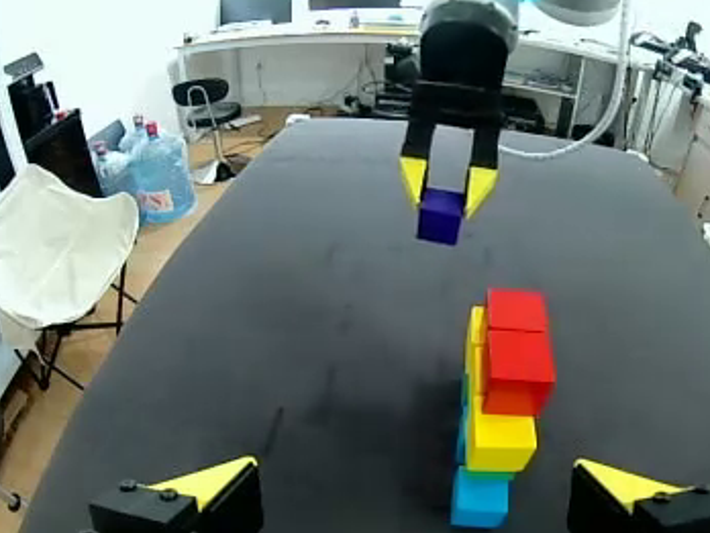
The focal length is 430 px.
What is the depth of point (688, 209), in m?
1.86
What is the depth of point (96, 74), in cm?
159.2
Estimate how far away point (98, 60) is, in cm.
156.9
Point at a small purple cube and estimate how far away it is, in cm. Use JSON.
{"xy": [441, 209], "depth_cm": 30.1}
